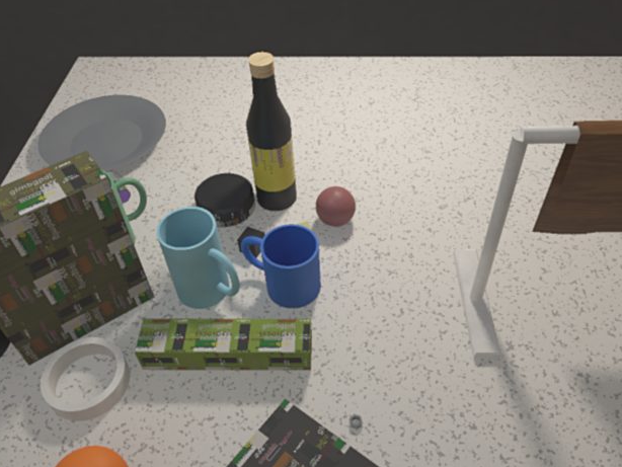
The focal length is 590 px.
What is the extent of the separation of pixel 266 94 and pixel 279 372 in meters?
0.336

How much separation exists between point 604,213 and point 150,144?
669 mm

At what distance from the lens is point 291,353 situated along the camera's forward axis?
657 mm

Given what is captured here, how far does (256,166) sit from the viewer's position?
0.809 metres

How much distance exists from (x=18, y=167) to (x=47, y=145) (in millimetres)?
57

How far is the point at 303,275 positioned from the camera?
2.299ft

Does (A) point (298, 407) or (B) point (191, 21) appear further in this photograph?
(B) point (191, 21)

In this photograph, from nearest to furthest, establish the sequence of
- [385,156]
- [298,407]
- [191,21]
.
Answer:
[298,407] → [385,156] → [191,21]

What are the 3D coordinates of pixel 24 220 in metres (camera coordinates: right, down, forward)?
(-0.281, -0.013, 0.584)

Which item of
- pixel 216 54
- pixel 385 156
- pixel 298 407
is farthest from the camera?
pixel 216 54

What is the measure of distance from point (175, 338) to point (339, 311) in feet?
0.663

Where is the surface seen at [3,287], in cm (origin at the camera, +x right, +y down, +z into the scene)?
(-31.9, 5.6, 61.6)

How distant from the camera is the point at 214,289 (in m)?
0.733

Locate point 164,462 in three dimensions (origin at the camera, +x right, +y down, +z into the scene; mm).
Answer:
(-153, 240, 620)

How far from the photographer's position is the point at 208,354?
2.178ft

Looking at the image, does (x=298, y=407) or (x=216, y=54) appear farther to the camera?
(x=216, y=54)

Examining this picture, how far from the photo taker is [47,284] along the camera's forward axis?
0.647 metres

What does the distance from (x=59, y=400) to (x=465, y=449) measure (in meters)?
0.452

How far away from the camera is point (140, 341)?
0.674m

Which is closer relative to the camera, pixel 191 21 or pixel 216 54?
pixel 216 54

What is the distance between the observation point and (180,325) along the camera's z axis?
68.7cm

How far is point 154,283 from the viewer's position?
78.2 centimetres

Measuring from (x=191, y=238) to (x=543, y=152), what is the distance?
561mm
